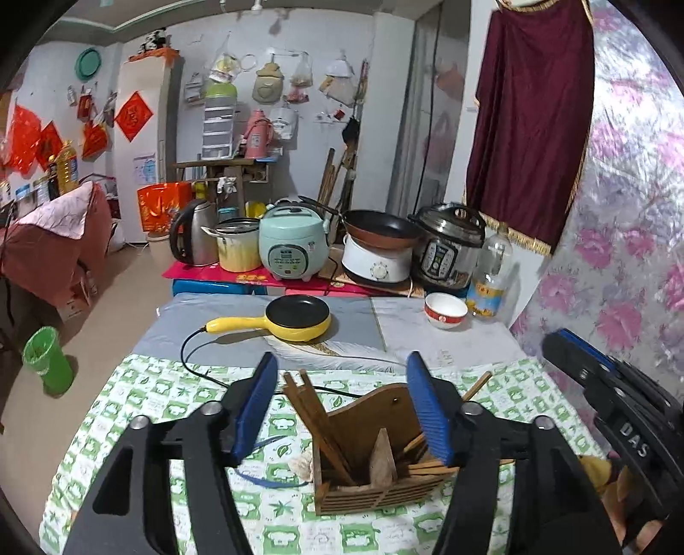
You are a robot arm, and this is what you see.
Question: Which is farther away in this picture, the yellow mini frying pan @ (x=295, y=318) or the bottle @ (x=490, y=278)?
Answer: The bottle

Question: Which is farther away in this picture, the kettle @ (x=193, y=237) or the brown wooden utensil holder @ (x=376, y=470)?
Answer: The kettle

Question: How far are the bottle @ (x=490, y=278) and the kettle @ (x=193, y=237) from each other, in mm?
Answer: 940 mm

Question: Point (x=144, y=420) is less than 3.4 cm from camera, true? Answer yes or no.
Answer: No

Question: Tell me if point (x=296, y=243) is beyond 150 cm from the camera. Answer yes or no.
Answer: No

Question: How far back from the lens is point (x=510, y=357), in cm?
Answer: 54 cm

